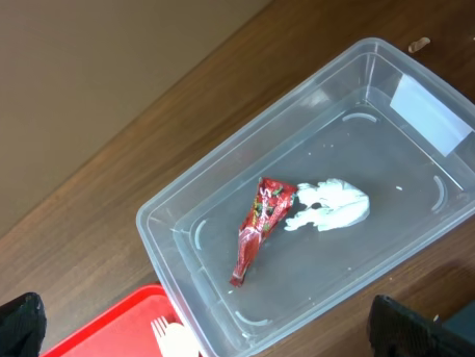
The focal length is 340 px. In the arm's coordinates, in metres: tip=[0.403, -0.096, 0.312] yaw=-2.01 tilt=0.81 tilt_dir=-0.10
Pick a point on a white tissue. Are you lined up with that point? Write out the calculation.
White tissue: at (341, 198)
Going straight down, the gripper lands at: (300, 302)
Gap right in the picture ≈ 0.055 m
Gap up in the picture ≈ 0.107 m
Picture right, in the arm's axes = (cos(yaw), sin(yaw)) = (cos(-2.01), sin(-2.01)) = (-0.425, -0.905)
Picture up, in the arm's axes = (-sin(yaw), cos(yaw)) = (0.905, -0.425)
Move = gap right · picture right + gap up · picture up = 0.055 · (-0.425, -0.905) + 0.107 · (0.905, -0.425) = (0.073, -0.095) m
New position = tip + move = (0.403, -0.096) + (0.073, -0.095) = (0.476, -0.191) m
Distance to move = √(0.073² + (-0.095)²) = 0.120 m
Lined up (within 0.02 m)? 0.120 ≥ 0.02, so no
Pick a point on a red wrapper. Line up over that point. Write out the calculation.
Red wrapper: at (276, 193)
Going straight down, the gripper lands at: (300, 302)
Gap right in the picture ≈ -0.016 m
Gap up in the picture ≈ 0.124 m
Picture right, in the arm's axes = (cos(yaw), sin(yaw)) = (cos(-2.01), sin(-2.01)) = (-0.425, -0.905)
Picture up, in the arm's axes = (-sin(yaw), cos(yaw)) = (0.905, -0.425)
Move = gap right · picture right + gap up · picture up = -0.016 · (-0.425, -0.905) + 0.124 · (0.905, -0.425) = (0.119, -0.038) m
New position = tip + move = (0.403, -0.096) + (0.119, -0.038) = (0.522, -0.134) m
Distance to move = √(0.119² + (-0.038)²) = 0.125 m
Lined up before the move (within 0.02 m)? 0.125 ≥ 0.02, so no
